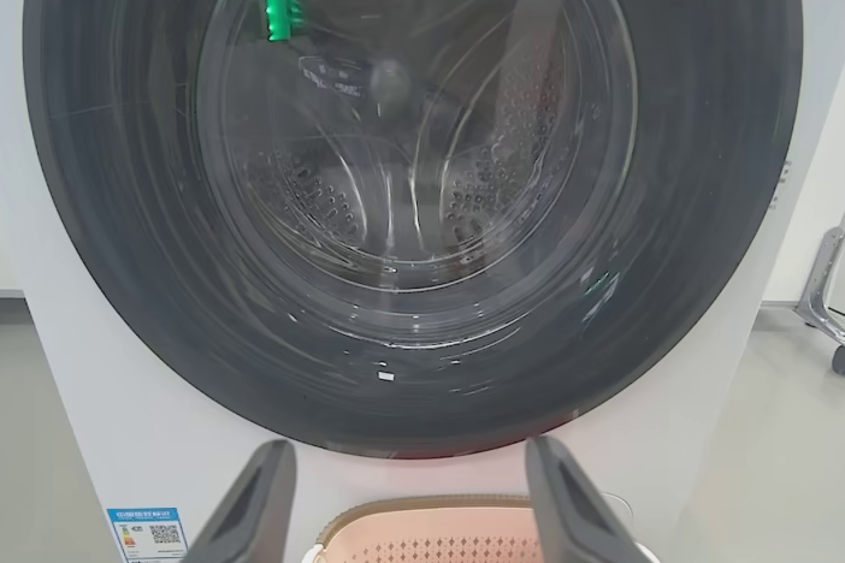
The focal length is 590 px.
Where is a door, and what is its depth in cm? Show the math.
Pixel: (112, 230)
Opposite edges: (51, 194), (772, 194)
Span in pixels = 772 - 51 = 721 px
Physical span ≈ 43.8 cm
Distance from the camera = focal length * physical span / span in pixels = 590 * 43.8 / 721 = 35.8 cm
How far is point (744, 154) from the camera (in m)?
0.36
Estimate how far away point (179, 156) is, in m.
0.38
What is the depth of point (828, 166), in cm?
98.8
